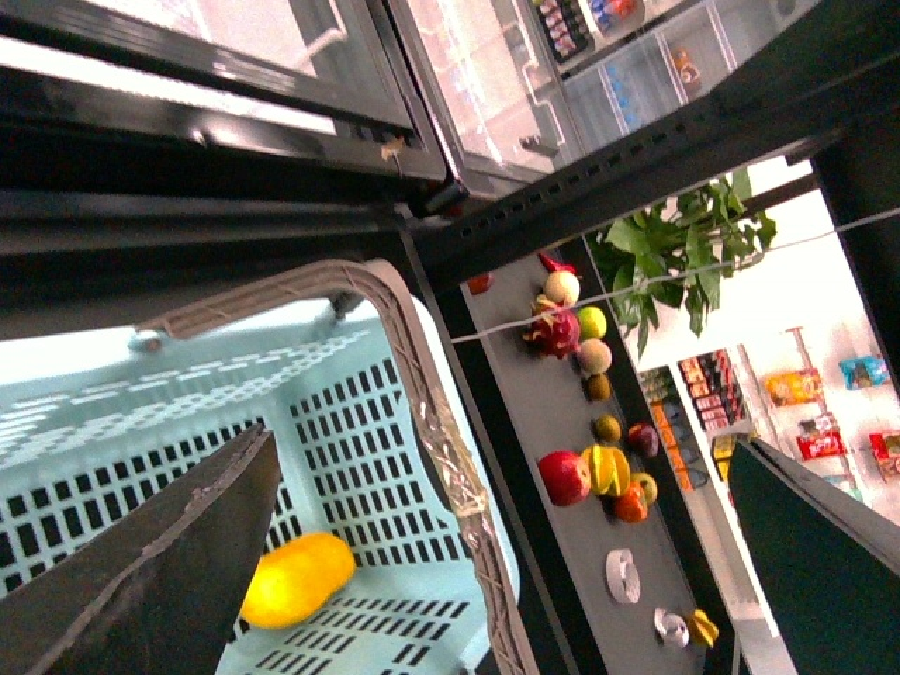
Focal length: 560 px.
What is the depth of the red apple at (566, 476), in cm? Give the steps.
Physical span ≈ 9.1 cm
Endpoints: (558, 452), (575, 503)
Span in pixels = √((575 − 558)² + (503 − 452)²) = 54 px
Depth = focal length × physical span / span in pixels = 560 × 9.1 / 54 = 94.4 cm
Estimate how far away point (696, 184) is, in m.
0.626
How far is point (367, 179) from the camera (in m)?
0.601
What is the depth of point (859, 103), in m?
0.524
